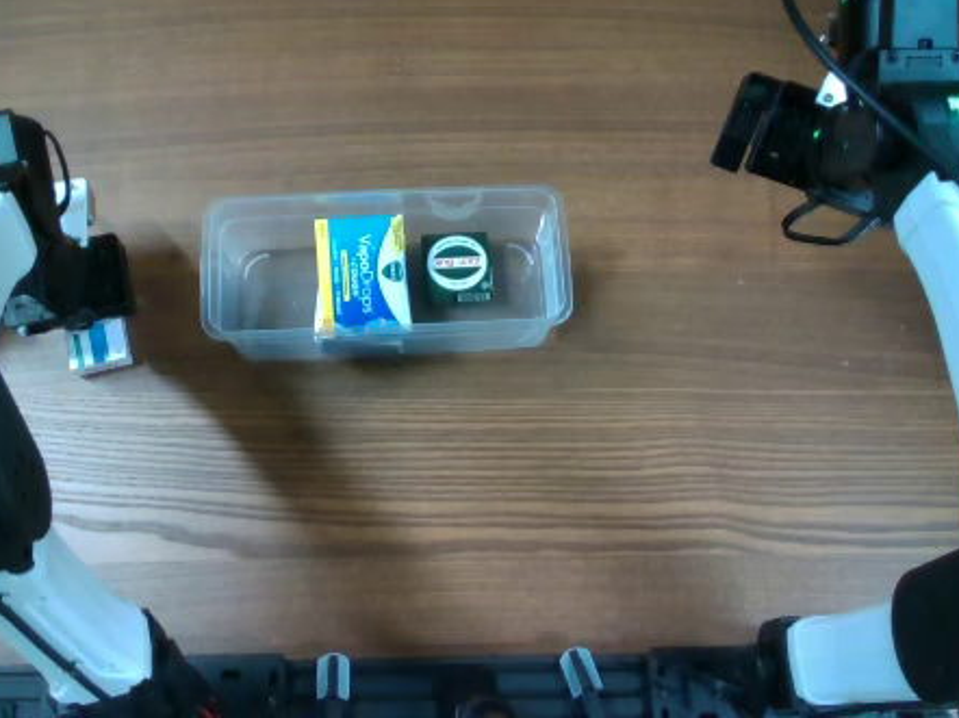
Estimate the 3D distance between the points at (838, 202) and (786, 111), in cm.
7.2
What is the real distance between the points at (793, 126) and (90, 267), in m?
0.555
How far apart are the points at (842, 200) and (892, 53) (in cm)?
15.0
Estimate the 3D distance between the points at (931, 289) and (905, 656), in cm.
18.3
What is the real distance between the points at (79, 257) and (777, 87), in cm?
54.3
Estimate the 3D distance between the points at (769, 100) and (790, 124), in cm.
2.9
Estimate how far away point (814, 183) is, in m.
0.666
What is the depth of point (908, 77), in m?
0.549
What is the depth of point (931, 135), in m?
0.489
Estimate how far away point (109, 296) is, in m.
0.832
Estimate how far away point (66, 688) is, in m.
0.640
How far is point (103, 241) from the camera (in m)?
0.844
